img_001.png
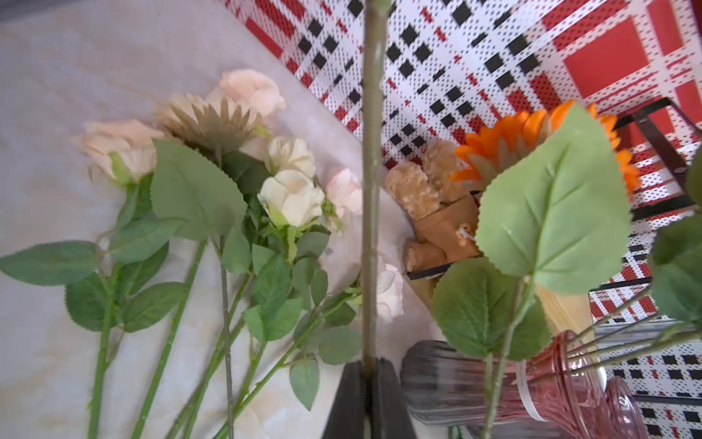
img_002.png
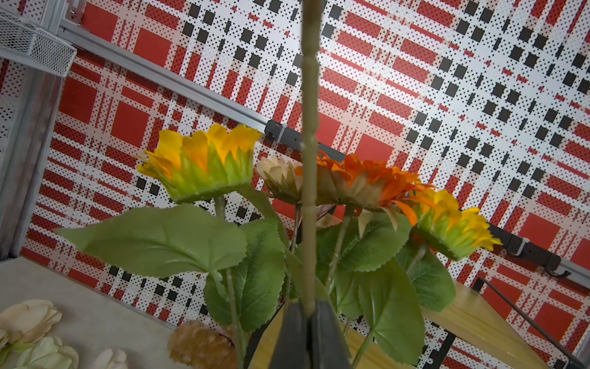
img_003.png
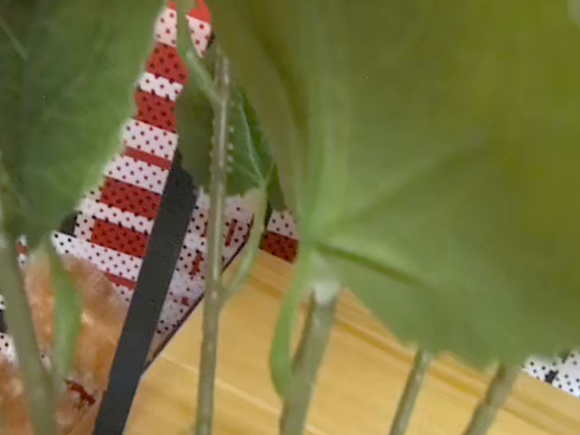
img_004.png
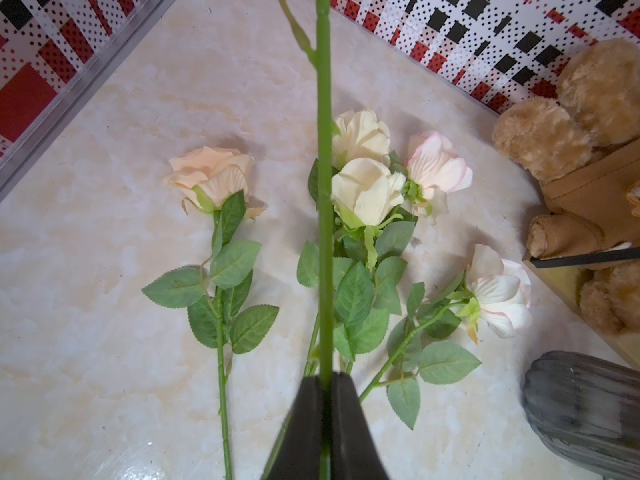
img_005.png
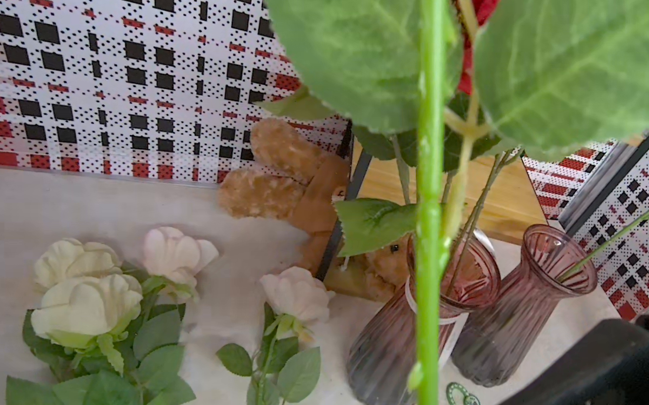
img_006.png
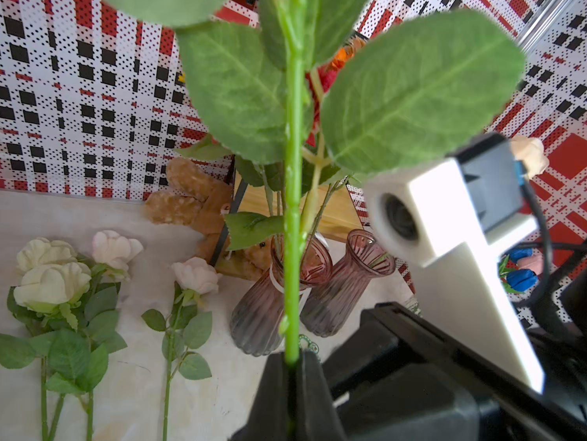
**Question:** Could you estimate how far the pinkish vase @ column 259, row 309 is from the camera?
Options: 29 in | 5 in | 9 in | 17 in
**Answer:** 17 in

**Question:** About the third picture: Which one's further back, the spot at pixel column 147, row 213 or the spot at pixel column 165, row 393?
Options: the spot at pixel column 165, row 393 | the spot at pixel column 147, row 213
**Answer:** the spot at pixel column 147, row 213

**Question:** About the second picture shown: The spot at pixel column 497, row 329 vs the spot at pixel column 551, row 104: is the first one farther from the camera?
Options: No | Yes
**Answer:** No

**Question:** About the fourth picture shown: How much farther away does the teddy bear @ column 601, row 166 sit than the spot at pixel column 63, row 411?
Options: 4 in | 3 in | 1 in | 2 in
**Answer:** 3 in

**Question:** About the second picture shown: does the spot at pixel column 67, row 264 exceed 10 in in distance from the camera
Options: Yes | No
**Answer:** Yes

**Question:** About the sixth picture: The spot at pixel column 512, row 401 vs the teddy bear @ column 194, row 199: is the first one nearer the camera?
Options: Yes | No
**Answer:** Yes

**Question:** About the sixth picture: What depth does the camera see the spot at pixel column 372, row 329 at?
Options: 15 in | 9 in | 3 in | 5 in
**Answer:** 5 in

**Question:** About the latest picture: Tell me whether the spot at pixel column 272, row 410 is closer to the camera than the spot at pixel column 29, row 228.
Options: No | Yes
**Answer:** Yes

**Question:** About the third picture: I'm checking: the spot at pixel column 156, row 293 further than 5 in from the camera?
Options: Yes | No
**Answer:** Yes

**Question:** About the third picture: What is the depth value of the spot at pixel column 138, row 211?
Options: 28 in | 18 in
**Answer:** 18 in

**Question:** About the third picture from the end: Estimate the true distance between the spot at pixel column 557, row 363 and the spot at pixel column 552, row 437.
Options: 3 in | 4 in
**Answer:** 3 in

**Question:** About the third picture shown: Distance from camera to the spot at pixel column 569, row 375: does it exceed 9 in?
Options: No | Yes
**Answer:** Yes

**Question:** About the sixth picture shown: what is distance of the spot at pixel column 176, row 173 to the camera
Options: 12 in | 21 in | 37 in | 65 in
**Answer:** 21 in

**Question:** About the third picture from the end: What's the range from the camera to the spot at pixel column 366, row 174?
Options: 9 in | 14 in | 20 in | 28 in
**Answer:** 9 in

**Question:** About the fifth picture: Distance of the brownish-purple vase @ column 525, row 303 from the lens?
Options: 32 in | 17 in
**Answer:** 17 in

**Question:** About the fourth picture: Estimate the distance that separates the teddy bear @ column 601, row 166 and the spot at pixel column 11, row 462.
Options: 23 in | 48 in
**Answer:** 23 in

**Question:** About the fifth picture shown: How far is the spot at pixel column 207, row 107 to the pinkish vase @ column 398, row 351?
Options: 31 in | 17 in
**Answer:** 17 in

